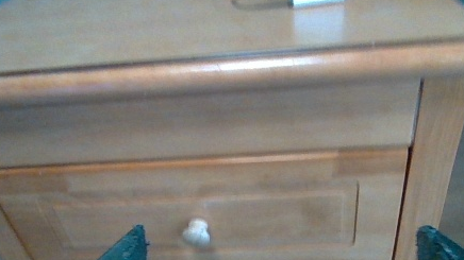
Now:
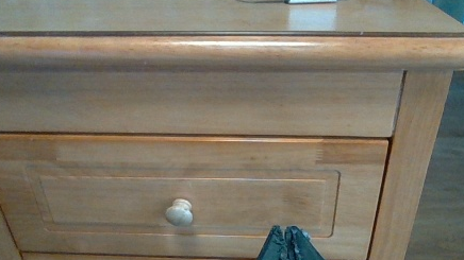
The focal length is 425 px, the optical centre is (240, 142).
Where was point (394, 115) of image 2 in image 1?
[413, 123]
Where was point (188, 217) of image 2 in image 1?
[206, 235]
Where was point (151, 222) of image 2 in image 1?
[169, 242]
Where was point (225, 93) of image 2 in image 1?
[232, 116]
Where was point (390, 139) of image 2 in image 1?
[409, 148]
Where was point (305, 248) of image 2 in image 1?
on the gripper
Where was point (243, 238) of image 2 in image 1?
[262, 251]
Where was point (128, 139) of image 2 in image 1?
[137, 166]
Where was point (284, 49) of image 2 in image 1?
[291, 68]
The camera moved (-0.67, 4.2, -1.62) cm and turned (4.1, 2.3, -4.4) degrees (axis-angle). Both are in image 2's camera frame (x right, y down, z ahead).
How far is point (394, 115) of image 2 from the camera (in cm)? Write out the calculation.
In image 1: (413, 123)
Lens distortion: small
Corrected for the turn = (413, 123) rotated by (-4.1, -2.3, 4.4) degrees = (393, 166)
Disparity in y = 166 − 115 = 51 px
Pixels from centre = 166 − 142 = 24 px
Depth = (focal length × move down − pixels from centre × move ahead) / disparity = (425 × 4.2 − 24 × (-1.62)) / 51 = (1785 − (-38.88)) / 51 = 1823.88 / 51 = 35.8 cm
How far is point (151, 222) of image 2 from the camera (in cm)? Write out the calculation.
In image 1: (169, 242)
Lens distortion: small
Corrected for the turn = (169, 242) rotated by (-4.1, -2.3, 4.4) degrees = (141, 269)
Disparity in y = 269 − 222 = 47 px
Pixels from centre = 269 − 142 = 127 px
Depth = (focal length × move down − pixels from centre × move ahead) / disparity = (425 × 4.2 − 127 × (-1.62)) / 47 = (1785 − (-205.74)) / 47 = 1990.74 / 47 = 42.4 cm
